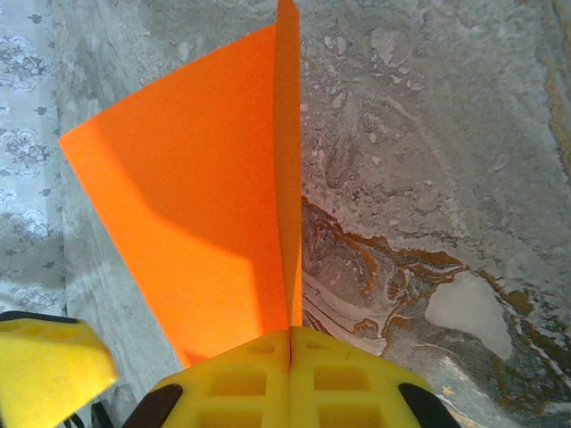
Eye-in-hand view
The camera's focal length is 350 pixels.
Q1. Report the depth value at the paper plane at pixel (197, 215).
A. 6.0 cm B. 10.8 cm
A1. B. 10.8 cm

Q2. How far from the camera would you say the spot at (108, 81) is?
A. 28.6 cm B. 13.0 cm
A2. A. 28.6 cm

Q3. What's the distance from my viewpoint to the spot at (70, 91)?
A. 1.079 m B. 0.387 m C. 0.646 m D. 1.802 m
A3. B. 0.387 m

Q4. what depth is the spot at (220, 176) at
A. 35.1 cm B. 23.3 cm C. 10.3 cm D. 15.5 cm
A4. C. 10.3 cm

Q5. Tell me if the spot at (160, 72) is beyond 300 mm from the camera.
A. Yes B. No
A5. B. No

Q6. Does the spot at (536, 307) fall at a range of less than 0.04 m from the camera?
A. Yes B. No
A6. B. No

